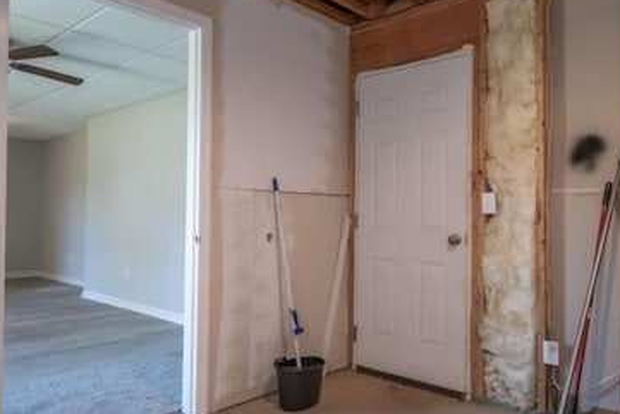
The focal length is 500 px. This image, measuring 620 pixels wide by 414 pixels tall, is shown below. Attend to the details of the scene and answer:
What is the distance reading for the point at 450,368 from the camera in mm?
3034

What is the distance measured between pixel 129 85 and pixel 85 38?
1.32 metres

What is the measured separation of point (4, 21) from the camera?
6.32ft

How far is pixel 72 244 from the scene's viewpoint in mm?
7576

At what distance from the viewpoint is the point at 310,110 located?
3287mm

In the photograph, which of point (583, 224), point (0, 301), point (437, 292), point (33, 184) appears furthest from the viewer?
point (33, 184)

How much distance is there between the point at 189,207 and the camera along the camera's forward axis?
270 cm

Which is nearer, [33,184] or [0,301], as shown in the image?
[0,301]

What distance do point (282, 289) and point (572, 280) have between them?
1.63 m

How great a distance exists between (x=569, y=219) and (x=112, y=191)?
519 cm

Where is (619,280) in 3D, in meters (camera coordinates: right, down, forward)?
(1.56, 0.37, 2.52)

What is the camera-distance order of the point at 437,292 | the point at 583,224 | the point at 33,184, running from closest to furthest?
the point at 583,224 → the point at 437,292 → the point at 33,184

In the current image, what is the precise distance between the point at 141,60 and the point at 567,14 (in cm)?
320

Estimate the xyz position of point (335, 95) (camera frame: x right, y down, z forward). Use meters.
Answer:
(0.18, -0.78, 3.48)

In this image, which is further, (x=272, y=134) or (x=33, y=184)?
(x=33, y=184)

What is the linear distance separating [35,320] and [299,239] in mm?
3363

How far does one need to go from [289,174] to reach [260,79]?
0.60m

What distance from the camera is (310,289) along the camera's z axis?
328 centimetres

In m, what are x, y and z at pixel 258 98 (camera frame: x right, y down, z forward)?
(-0.31, -0.64, 2.98)

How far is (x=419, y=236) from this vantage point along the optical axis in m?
3.20

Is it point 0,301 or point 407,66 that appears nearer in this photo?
point 0,301

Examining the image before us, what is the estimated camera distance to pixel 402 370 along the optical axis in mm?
3253

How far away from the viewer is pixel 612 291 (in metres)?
2.54
